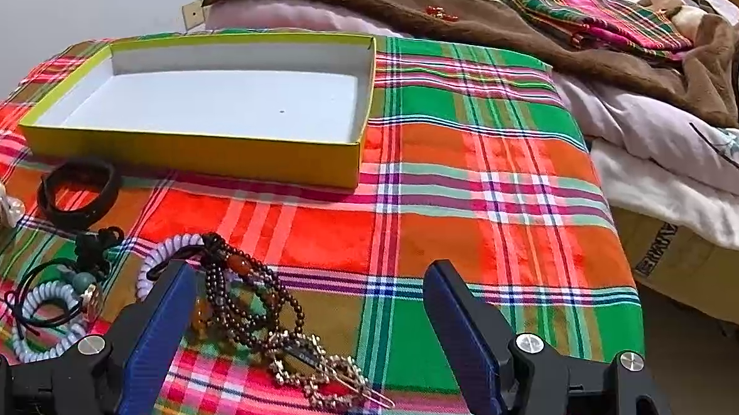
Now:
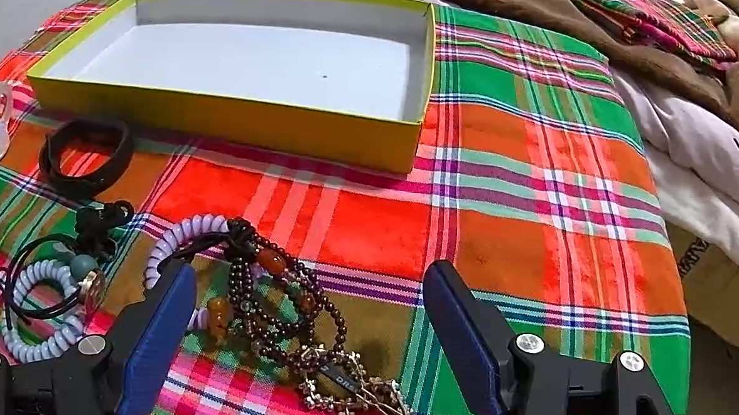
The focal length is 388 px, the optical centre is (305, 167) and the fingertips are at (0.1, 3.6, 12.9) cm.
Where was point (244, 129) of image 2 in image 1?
[213, 162]
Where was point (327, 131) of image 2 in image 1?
[284, 157]
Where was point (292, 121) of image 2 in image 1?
[253, 151]
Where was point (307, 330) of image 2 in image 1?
[273, 319]
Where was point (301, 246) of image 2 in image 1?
[265, 253]
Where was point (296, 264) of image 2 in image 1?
[260, 267]
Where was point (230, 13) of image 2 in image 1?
[197, 60]
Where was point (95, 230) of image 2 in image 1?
[92, 252]
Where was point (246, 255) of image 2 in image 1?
[218, 261]
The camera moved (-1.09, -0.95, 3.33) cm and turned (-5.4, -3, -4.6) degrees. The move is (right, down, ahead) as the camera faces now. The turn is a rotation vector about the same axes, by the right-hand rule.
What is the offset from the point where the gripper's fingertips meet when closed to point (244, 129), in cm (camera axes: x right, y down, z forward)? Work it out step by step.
In image 1: (213, 162)
Lens distortion: small
Without the rotation = (213, 162) rotated by (5.4, 3, 4.6) degrees = (236, 119)
Shift in y = 119 - 129 = -10 px
Pixels from centre = 119 - 167 = -48 px
Depth = (focal length * move down - pixels from centre * move ahead) / shift = (388 * (-0.95) - (-48) * 3.33) / (-10) = (-368.6 - (-159.84)) / (-10) = -208.76 / (-10) = 20.9 cm
Right of the camera = (x - centre x) * depth / focal length = (244 - 305) * 20.9 / 388 = -3.3 cm
Down from the camera = (y - centre y) * depth / focal length = (129 - 167) * 20.9 / 388 = -2.0 cm
From the fingertips = (right, down, depth) - fingertips = (-3.3, -2.0, 20.9) - (0.1, 3.6, 12.9) = (-3.4, -5.6, 8.0) cm
Would the fingertips close on that exact spot? no
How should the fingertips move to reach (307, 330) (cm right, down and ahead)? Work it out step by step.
In image 1: (273, 319)
Lens distortion: small
Without the rotation = (273, 319) rotated by (5.4, 3, 4.6) degrees = (284, 276)
Shift in y = 276 - 330 = -54 px
Pixels from centre = 276 - 167 = 109 px
Depth = (focal length * move down - pixels from centre * move ahead) / shift = (388 * (-0.95) - 109 * 3.33) / (-54) = (-368.6 - 362.97) / (-54) = -731.57 / (-54) = 13.5 cm
Right of the camera ~ 0.1 cm
Down from the camera ~ 6.1 cm
From the fingertips = (right, down, depth) - fingertips = (0.1, 6.1, 13.5) - (0.1, 3.6, 12.9) = (0.0, 2.5, 0.6) cm
Would the fingertips close on that exact spot? no
